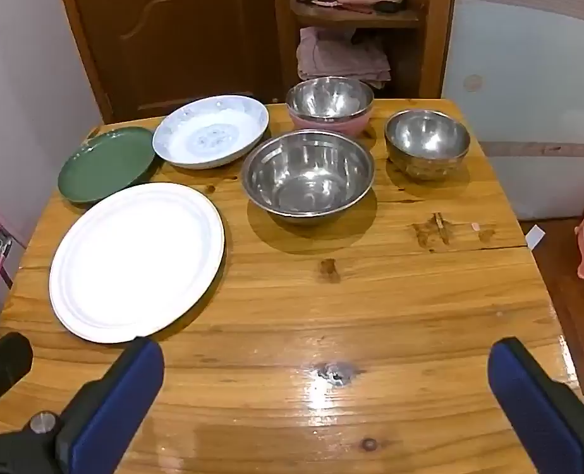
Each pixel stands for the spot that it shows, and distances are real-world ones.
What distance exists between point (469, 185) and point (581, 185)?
102.7cm

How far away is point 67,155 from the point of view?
1327 mm

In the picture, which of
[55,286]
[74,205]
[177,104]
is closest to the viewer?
[55,286]

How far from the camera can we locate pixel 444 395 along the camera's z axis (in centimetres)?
29.8

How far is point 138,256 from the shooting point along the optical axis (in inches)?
17.02

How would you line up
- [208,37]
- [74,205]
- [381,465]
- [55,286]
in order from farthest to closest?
1. [208,37]
2. [74,205]
3. [55,286]
4. [381,465]

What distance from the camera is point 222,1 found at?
4.054 feet

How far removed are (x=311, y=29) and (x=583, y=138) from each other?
3.277ft

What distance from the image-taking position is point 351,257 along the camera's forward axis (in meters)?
0.405

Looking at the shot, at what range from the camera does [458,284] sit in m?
0.368

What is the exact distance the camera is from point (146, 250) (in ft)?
1.434

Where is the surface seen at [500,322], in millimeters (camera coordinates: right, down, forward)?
(204, 86, 334)

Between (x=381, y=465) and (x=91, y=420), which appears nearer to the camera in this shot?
(x=91, y=420)

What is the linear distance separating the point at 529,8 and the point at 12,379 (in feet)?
3.373

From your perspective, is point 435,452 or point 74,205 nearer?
point 435,452

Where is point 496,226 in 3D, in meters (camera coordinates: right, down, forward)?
(0.240, -0.011, 0.410)

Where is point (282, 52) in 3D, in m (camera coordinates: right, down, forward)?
(-0.049, -0.726, 1.403)

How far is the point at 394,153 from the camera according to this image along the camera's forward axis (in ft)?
1.453

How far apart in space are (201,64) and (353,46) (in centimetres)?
65.6

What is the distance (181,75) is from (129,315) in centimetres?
136.8

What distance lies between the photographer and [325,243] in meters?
0.420

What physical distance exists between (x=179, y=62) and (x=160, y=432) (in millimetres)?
1479

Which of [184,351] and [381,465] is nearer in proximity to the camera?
[381,465]
